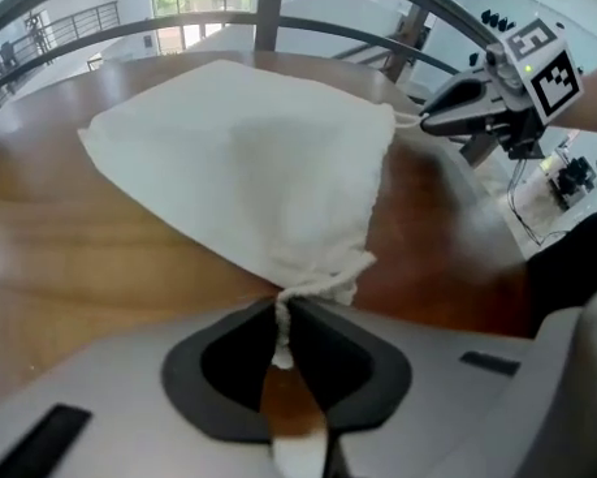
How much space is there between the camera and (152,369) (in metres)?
0.05

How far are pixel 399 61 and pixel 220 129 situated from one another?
2566mm

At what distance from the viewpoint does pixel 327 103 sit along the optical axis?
218mm

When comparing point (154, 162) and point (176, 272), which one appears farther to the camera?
point (154, 162)

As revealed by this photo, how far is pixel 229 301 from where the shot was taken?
0.11 m

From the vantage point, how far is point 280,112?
19.0 cm

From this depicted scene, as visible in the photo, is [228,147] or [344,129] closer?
[228,147]

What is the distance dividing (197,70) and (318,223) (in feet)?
1.01

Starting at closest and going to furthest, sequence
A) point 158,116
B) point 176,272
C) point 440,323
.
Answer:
point 176,272
point 440,323
point 158,116

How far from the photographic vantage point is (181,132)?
0.15 meters

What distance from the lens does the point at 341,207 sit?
0.15m

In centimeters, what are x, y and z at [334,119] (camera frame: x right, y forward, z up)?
(4.5, 20.1, 13.7)

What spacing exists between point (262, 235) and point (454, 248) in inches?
6.88

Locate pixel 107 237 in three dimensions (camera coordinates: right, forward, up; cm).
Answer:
(-13.6, 10.6, -0.5)

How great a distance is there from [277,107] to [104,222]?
0.683 feet

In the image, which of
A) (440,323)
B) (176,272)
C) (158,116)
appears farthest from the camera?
(158,116)

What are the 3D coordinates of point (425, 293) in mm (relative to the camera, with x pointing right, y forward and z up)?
(96, 139, -44)

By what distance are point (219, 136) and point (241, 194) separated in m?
0.07

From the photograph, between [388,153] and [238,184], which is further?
[388,153]

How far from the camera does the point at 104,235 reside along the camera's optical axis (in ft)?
0.35

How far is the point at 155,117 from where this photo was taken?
155mm

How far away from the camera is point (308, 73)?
27.3 cm

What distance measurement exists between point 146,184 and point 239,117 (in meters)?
0.12
